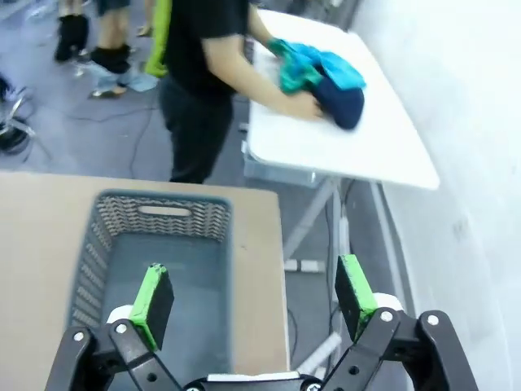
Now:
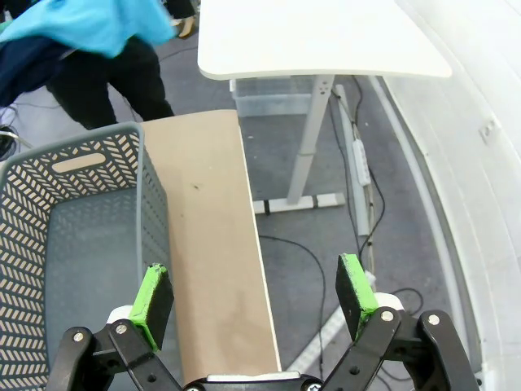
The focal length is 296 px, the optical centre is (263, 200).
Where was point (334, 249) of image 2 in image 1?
[310, 310]
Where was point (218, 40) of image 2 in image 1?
[266, 126]
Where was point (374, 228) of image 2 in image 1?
hidden
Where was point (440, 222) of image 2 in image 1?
[404, 299]
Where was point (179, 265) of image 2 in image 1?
[226, 303]
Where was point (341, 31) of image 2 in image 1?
[359, 136]
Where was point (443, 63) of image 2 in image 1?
[432, 175]
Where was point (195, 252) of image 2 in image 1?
[239, 295]
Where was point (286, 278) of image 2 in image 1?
hidden
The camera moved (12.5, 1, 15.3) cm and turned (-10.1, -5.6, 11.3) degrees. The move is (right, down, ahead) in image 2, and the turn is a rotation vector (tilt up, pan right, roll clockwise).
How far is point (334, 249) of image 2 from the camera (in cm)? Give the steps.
Match in image 1: (310, 310)
Lens distortion: too large to triangulate
Estimated depth ≈ 110.5 cm
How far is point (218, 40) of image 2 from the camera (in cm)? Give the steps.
Match in image 1: (266, 126)
Lens distortion: too large to triangulate
Estimated depth ≈ 56.1 cm
